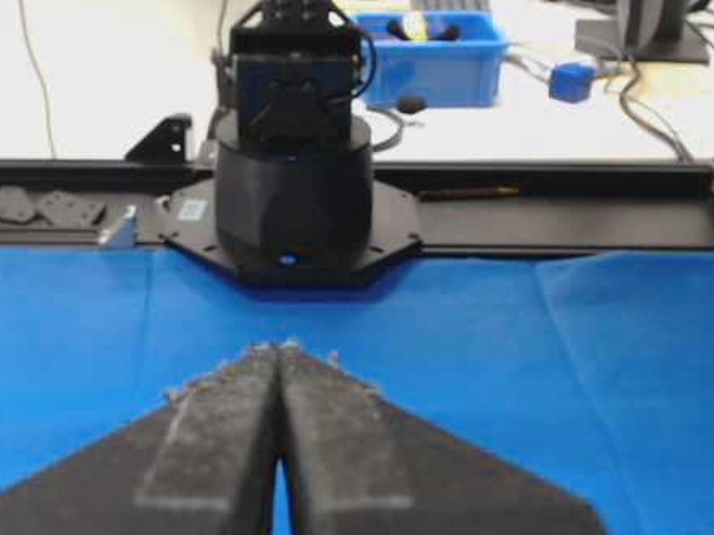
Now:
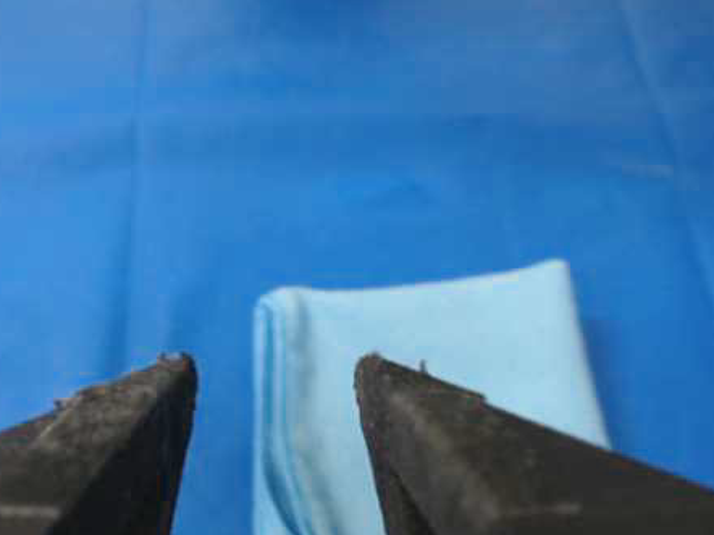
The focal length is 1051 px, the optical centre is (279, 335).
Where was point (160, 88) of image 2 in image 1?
[154, 391]
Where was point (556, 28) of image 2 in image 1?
[504, 351]
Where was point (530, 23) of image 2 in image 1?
[481, 347]
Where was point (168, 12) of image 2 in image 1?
[164, 333]
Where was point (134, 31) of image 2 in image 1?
[133, 347]
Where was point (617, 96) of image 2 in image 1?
[561, 404]
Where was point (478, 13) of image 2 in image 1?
[436, 339]
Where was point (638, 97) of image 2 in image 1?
[580, 405]
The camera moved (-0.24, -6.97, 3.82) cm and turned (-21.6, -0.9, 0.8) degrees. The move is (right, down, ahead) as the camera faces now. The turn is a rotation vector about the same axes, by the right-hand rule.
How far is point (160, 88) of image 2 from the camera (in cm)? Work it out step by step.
Match in image 1: (154, 391)
Lens distortion: small
Corrected for the turn = (154, 391) rotated by (21.6, 0.9, -0.8) degrees = (163, -16)
Shift in y = -16 − 88 = -104 px
Pixels from centre = -16 − 335 = -351 px
Depth = (focal length × move down − pixels from centre × move ahead) ÷ shift = (1051 × (-6.97) − (-351) × 3.82) ÷ (-104) = (-7325.47 − (-1340.82)) ÷ (-104) = -5984.65 ÷ (-104) = 57.5 cm
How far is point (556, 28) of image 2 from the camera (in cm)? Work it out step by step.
Match in image 1: (504, 351)
Lens distortion: small
Corrected for the turn = (504, 351) rotated by (21.6, 0.9, -0.8) degrees = (535, -67)
Shift in y = -67 − 28 = -95 px
Pixels from centre = -67 − 335 = -402 px
Depth = (focal length × move down − pixels from centre × move ahead) ÷ shift = (1051 × (-6.97) − (-402) × 3.82) ÷ (-95) = (-7325.47 − (-1535.64)) ÷ (-95) = -5789.83 ÷ (-95) = 60.9 cm
